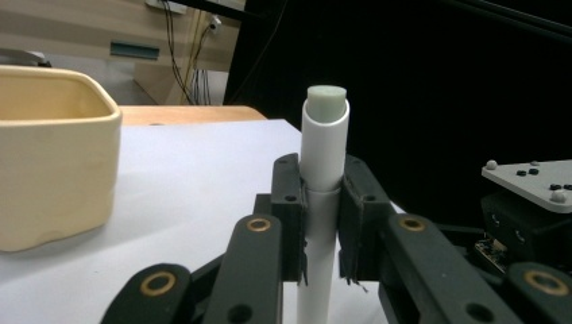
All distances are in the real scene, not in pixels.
The estimated distance from point [282, 93] to point [151, 47] is 70 cm.
Point [232, 81] lies at roughly 150 cm from the camera.
The distance from the camera to point [151, 47] comes out to 141 cm.
The depth at point [22, 29] is 106 cm.
A string stretched from point [232, 81] to point [70, 282] would measure 139 cm.
The image puts point [70, 282] at a depth of 21 cm.
